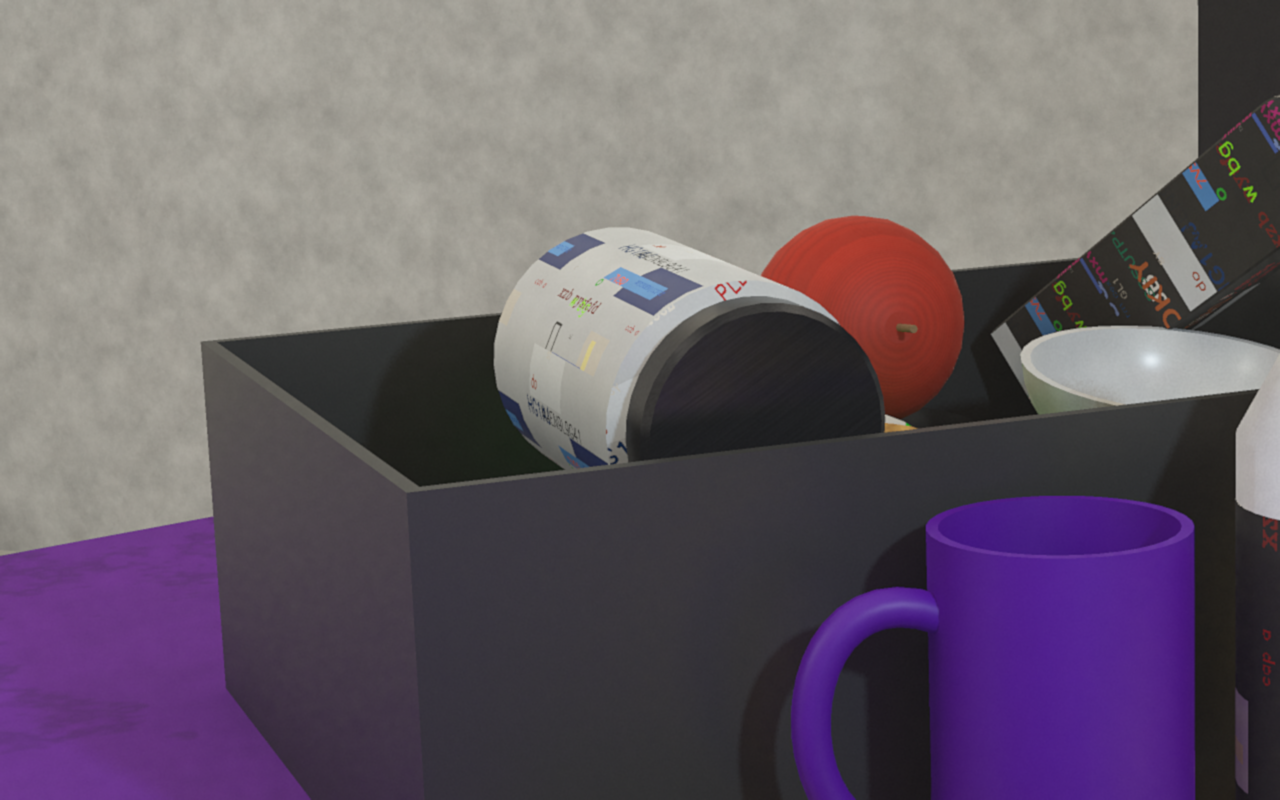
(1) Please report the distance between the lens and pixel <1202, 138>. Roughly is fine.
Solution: 1.52m
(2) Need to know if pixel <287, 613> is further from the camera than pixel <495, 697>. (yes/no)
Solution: Yes
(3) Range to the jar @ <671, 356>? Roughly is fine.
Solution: 0.69m
